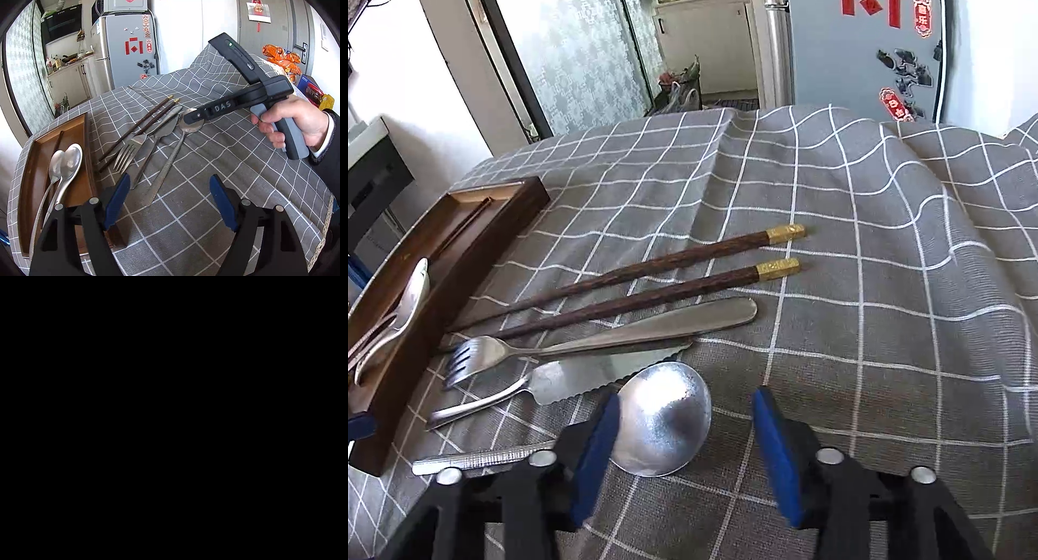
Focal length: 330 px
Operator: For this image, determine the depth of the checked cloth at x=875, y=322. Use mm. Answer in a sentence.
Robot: The distance from the camera to the checked cloth at x=875, y=322 is 138 millimetres.
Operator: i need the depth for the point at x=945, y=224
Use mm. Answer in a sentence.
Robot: The picture puts the point at x=945, y=224 at a depth of 127 millimetres.
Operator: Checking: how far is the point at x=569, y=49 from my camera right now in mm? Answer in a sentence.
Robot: Looking through the camera, the point at x=569, y=49 is about 901 millimetres away.
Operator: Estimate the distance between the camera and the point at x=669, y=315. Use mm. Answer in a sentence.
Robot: The depth at the point at x=669, y=315 is 161 millimetres.
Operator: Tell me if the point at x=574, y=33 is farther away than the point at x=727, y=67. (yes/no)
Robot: No
